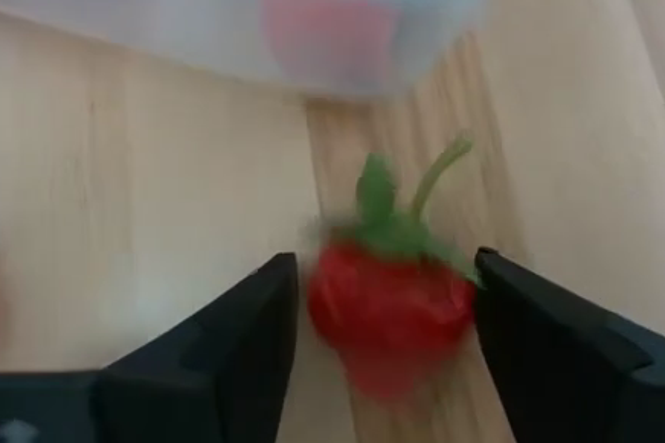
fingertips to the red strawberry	0.4 inches
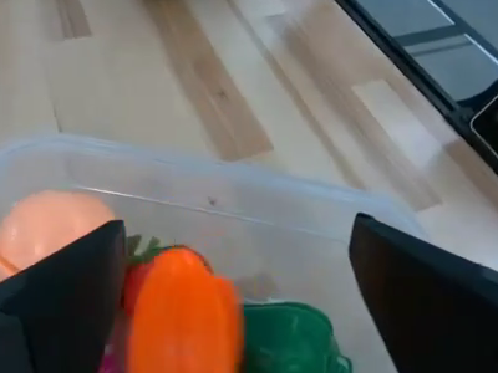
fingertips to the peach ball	2.9 inches
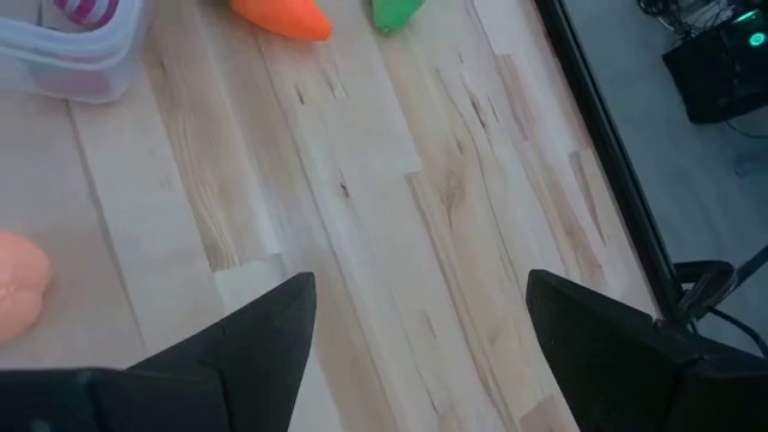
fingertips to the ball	7.2 inches
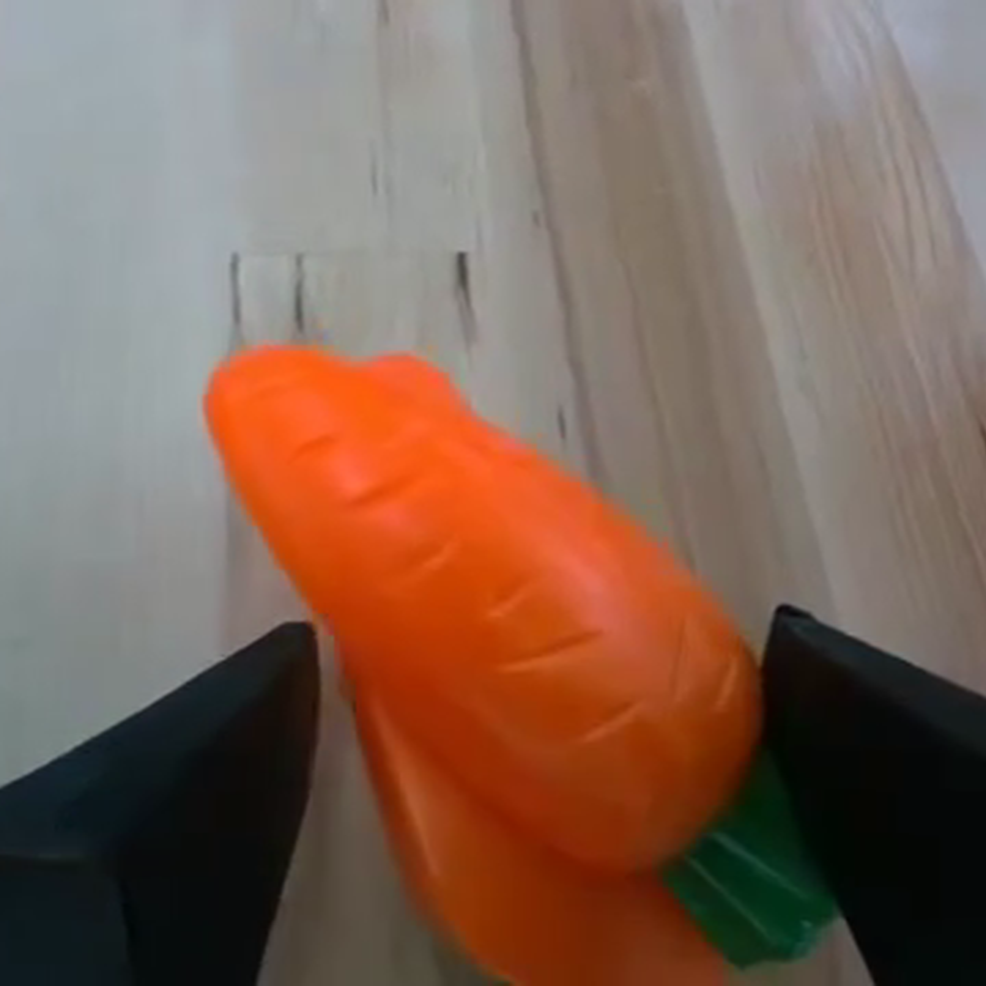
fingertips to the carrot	1.0 inches
